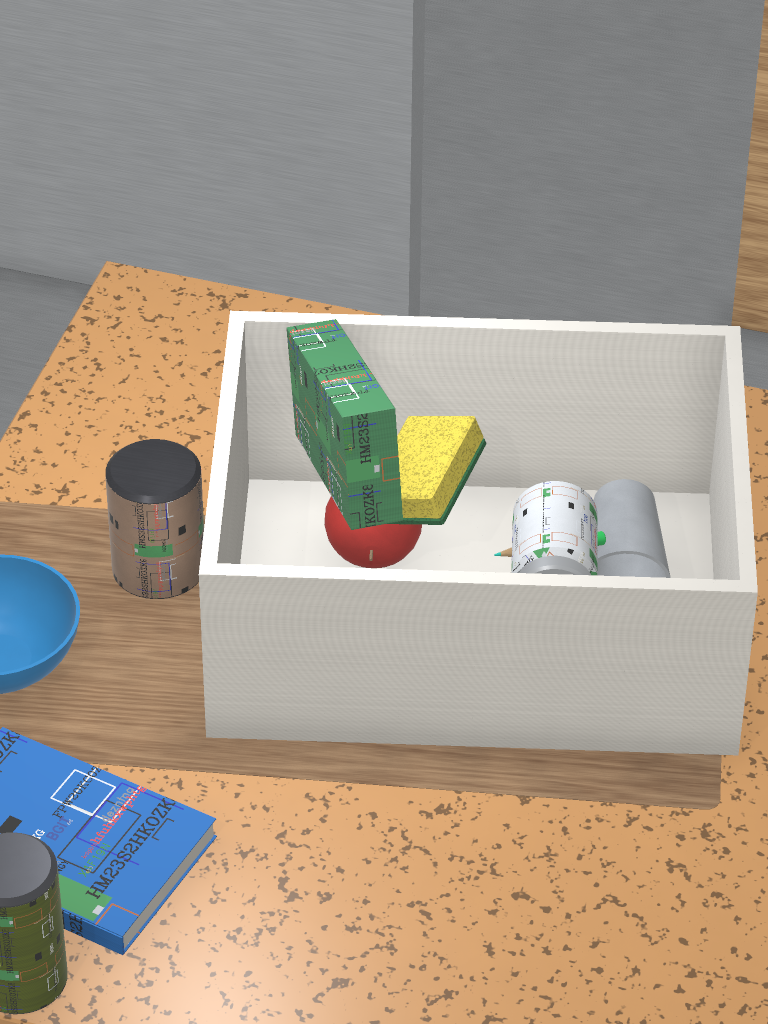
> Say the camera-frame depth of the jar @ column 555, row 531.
roughly 237 cm
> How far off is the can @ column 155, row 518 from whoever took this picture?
roughly 246 cm
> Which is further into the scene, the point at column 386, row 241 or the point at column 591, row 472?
the point at column 386, row 241
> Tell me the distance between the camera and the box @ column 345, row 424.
roughly 235 cm
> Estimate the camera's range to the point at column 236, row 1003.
roughly 223 cm
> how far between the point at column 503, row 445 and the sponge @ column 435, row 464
roughly 14 cm
